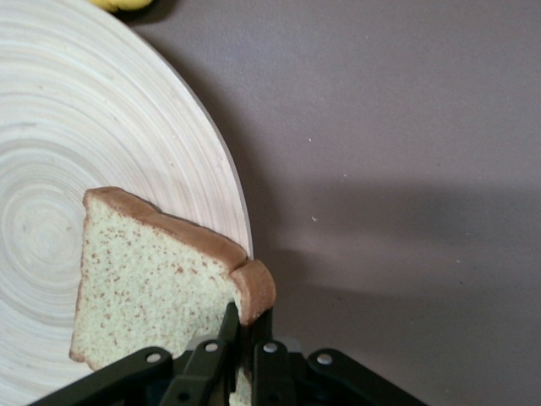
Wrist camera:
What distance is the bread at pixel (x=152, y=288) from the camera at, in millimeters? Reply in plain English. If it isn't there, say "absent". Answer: Approximately 164mm.
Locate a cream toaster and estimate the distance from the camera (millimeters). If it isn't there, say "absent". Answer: absent
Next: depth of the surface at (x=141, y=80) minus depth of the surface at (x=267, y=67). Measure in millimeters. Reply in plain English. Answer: Depth difference is -32mm.
